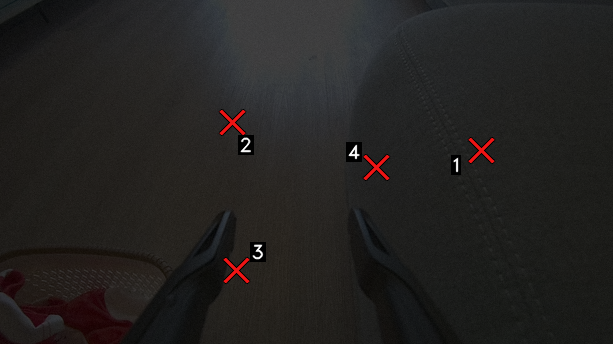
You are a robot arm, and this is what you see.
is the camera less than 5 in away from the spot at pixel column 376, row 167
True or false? false
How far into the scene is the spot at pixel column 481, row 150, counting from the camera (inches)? approx. 6.7 in
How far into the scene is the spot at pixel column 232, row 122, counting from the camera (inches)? approx. 29.8 in
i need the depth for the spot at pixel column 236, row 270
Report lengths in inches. approx. 18.6 in
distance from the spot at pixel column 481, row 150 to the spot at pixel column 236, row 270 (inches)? approx. 16.5 in
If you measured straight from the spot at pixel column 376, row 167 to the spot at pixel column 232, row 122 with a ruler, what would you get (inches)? approx. 22.5 in
